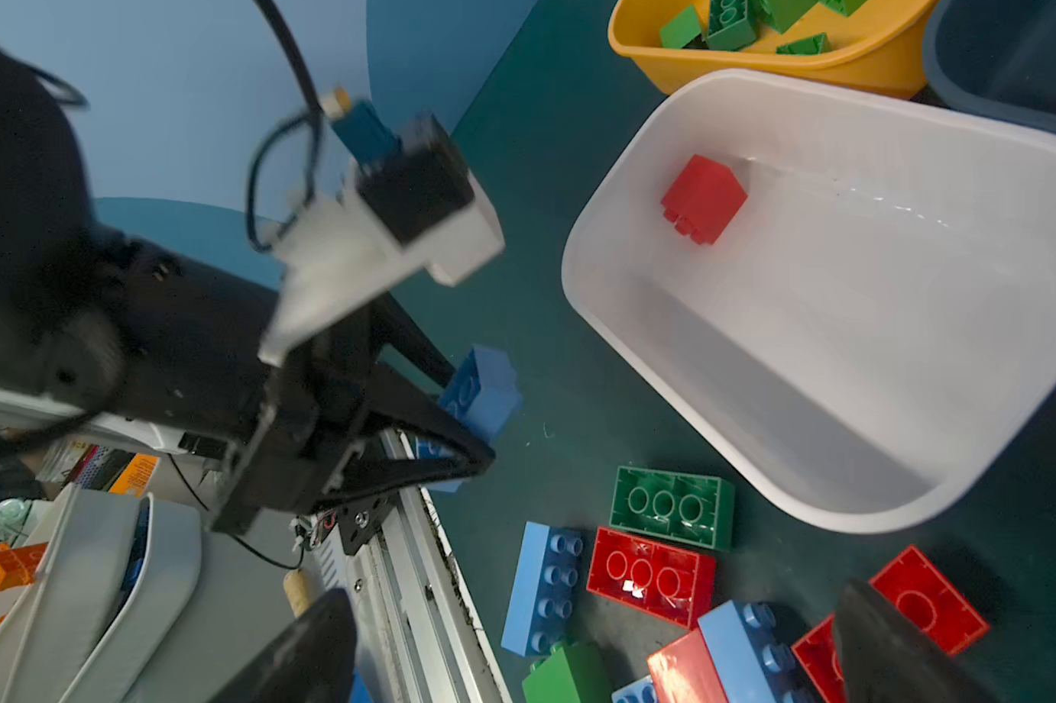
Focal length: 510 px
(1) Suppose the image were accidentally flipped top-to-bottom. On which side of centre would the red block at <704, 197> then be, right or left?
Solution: right
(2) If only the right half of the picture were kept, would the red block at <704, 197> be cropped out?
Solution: no
